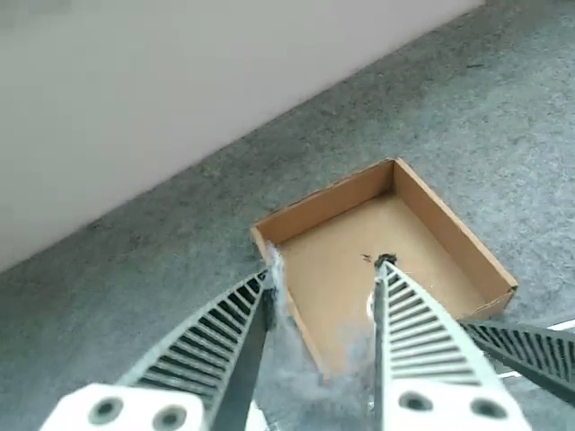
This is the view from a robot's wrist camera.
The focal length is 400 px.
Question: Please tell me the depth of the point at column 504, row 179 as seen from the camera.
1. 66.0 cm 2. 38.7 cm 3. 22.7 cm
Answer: 2

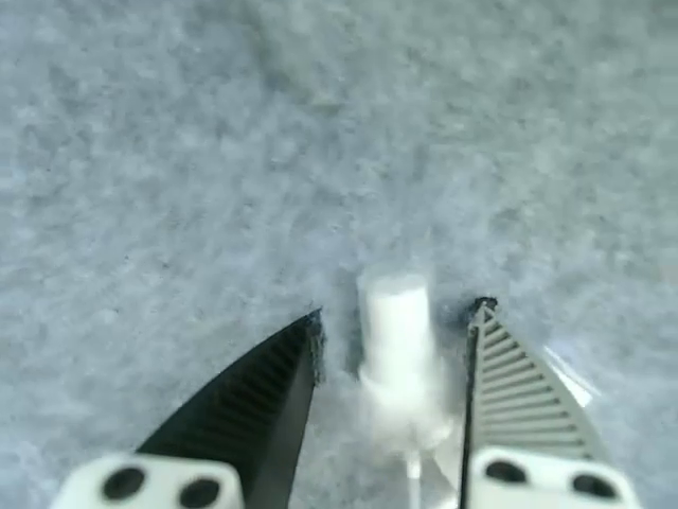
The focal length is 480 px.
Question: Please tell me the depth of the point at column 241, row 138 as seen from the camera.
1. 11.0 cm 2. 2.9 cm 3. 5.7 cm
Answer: 1

